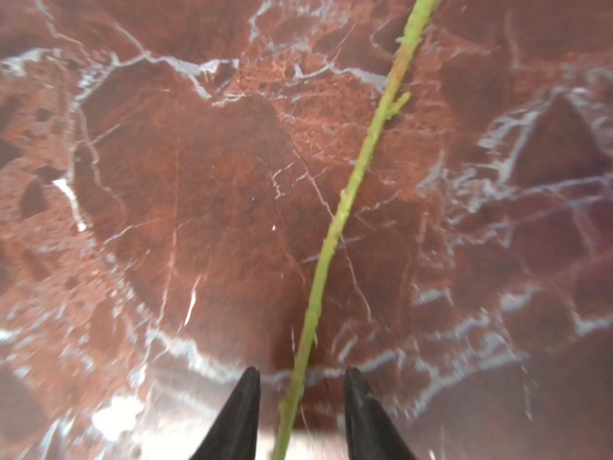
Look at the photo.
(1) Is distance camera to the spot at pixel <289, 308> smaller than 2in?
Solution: no
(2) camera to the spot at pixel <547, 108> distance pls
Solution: 12.0cm or so.
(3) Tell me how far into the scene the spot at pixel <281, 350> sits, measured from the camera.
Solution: It's about 10.9cm away.
